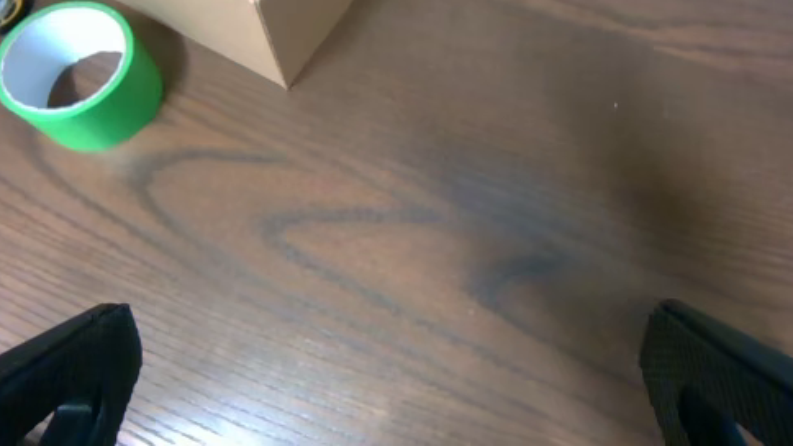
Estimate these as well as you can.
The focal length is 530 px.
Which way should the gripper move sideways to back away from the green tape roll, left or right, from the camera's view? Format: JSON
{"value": "right"}
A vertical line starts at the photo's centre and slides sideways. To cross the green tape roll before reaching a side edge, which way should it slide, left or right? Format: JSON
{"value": "left"}
